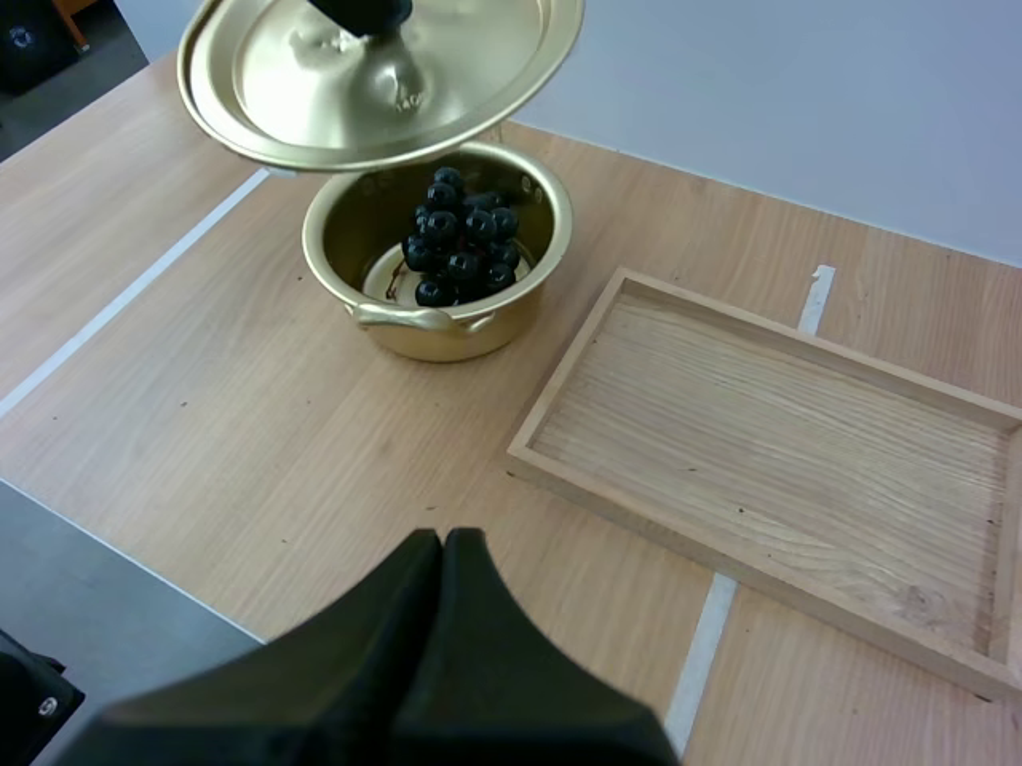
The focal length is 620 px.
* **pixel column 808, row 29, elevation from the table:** 127 millimetres
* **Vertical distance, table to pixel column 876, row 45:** 126 millimetres
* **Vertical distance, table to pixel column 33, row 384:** 0 millimetres
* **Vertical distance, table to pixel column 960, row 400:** 21 millimetres
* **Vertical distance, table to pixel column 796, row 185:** 15 millimetres
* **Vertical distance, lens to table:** 330 millimetres
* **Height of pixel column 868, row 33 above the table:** 131 millimetres
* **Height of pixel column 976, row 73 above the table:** 121 millimetres
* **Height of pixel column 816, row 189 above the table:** 16 millimetres
